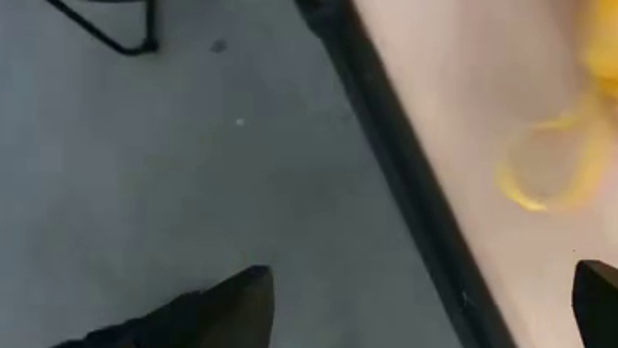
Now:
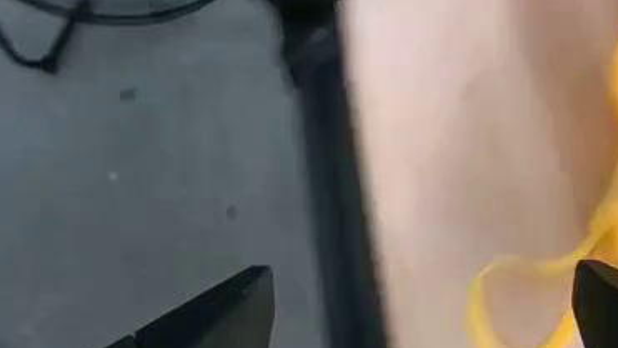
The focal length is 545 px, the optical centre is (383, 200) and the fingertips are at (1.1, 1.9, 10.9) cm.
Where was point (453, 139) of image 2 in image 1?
[459, 33]
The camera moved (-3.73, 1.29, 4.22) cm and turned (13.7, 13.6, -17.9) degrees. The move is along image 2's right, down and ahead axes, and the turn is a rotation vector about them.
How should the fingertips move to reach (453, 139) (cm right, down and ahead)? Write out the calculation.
Match in image 1: (459, 33)
Lens distortion: small
Without the rotation = (459, 33) rotated by (-13.7, -13.6, 17.9) degrees = (356, 178)
Parallax in x = 356 − 453 = -97 px
Pixels from centre = 356 − 383 = -27 px
Depth = (focal length × move right − pixels from centre × move ahead) / parallax = (545 × (-3.73) − (-27) × 4.22) / (-97) = (-2032.85 − (-113.94)) / (-97) = -1918.91 / (-97) = 19.8 cm
Right of the camera = (x − centre x) × depth / focal length = (453 − 383) × 19.8 / 545 = 2.5 cm
Down from the camera = (y − centre y) × depth / focal length = (139 − 200) × 19.8 / 545 = -2.2 cm
From the fingertips = (right, down, depth) − fingertips = (2.5, -2.2, 19.8) − (1.1, 1.9, 10.9) = (1.4, -4.1, 8.9) cm
Would the fingertips close on that exact spot? no
